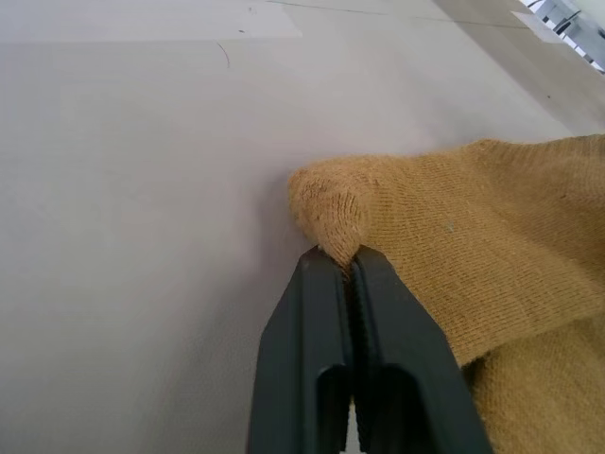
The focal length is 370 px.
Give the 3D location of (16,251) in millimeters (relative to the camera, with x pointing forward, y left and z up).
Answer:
(77, 60, -5)

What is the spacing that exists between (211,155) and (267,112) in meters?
0.03

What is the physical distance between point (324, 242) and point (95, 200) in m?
0.06

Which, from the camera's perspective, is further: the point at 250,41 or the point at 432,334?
the point at 250,41

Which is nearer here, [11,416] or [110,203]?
[11,416]

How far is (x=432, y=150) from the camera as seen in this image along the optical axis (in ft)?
0.49

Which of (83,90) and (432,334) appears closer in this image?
(432,334)

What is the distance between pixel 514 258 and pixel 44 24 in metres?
0.16

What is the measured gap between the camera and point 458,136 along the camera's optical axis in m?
0.17

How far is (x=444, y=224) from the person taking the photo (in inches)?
4.56

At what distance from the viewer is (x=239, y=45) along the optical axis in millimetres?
149

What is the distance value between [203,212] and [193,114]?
37 millimetres

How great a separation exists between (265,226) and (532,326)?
0.08 meters

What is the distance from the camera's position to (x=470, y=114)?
0.20 meters

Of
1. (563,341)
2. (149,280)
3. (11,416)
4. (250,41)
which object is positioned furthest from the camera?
(250,41)

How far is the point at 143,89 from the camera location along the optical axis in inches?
4.49

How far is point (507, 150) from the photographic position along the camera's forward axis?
160 millimetres

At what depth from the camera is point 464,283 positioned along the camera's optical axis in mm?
102

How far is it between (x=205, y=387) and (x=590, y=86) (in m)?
0.48

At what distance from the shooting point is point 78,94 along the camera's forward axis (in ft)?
0.34

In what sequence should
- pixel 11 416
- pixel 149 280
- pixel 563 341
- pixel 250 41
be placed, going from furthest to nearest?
pixel 250 41 → pixel 563 341 → pixel 149 280 → pixel 11 416

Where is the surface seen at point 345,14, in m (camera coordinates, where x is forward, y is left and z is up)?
(0.212, -0.024, 0.123)

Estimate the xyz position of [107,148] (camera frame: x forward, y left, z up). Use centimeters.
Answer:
(9.8, 5.2, 2.2)
